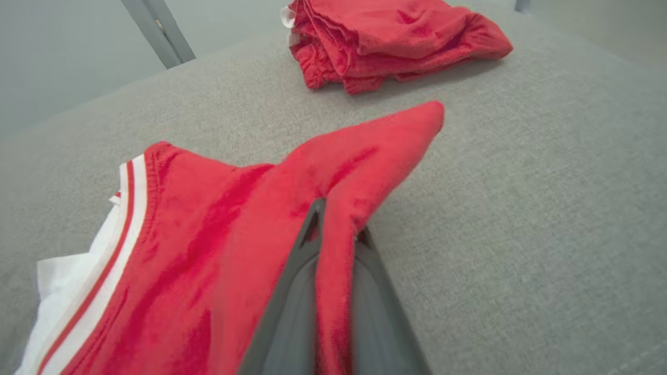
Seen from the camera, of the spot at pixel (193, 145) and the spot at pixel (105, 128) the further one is the spot at pixel (105, 128).
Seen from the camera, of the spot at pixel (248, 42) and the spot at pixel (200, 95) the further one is the spot at pixel (248, 42).
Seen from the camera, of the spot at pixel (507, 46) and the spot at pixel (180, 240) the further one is the spot at pixel (507, 46).
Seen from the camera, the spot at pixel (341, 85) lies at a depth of 248 millimetres.
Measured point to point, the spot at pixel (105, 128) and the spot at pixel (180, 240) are 225 millimetres apart.
